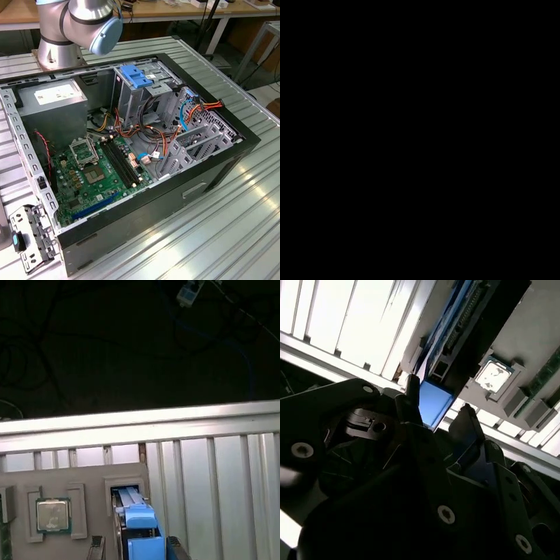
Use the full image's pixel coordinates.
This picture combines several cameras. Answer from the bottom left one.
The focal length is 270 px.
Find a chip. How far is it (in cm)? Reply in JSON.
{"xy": [52, 515], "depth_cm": 28.2}
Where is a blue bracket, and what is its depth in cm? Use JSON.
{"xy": [146, 559], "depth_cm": 14.7}
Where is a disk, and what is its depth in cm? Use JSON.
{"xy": [138, 518], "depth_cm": 14.5}
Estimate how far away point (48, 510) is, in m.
0.282
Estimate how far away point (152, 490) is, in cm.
30.7
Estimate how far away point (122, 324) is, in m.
1.137
